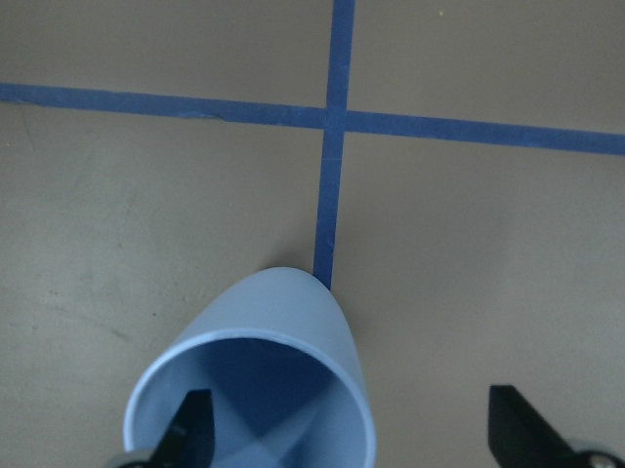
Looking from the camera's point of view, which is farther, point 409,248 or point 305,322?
point 409,248

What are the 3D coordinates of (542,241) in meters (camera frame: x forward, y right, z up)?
(0.226, 0.113, -0.004)

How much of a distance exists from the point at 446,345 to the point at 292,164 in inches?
4.93

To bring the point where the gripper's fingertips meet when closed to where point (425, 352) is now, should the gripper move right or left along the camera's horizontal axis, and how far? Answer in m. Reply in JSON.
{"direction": "right", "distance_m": 0.047}

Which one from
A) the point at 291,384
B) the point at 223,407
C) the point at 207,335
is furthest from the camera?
the point at 291,384

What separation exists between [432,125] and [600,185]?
0.087m

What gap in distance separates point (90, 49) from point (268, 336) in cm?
17.1

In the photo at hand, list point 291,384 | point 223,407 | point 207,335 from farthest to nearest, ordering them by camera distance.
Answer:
1. point 291,384
2. point 223,407
3. point 207,335

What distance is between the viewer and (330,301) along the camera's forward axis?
20.7 cm

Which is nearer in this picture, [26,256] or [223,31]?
[223,31]

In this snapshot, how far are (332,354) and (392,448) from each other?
5.99 inches

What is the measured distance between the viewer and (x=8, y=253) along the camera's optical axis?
0.789ft

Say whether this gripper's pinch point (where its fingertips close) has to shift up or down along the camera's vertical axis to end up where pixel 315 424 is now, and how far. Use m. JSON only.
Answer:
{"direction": "down", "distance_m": 0.023}

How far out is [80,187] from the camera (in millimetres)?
230

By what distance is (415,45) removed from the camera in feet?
0.682

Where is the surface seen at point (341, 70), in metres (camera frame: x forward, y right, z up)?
(0.212, 0.012, 0.076)

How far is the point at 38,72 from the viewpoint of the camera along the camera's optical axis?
21.8 centimetres

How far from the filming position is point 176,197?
0.229 meters

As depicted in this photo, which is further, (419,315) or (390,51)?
(419,315)

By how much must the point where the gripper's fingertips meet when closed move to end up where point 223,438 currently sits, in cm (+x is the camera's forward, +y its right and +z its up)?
(2.1, -4.8, -2.4)

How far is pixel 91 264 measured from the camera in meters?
0.240

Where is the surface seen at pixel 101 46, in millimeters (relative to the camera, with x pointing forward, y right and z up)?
(214, -101, 89)

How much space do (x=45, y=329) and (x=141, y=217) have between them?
0.087 meters

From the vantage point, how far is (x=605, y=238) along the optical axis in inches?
8.83

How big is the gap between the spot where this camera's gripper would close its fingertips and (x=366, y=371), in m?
0.090

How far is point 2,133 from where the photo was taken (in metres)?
0.226

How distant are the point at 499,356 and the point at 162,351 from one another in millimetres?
182
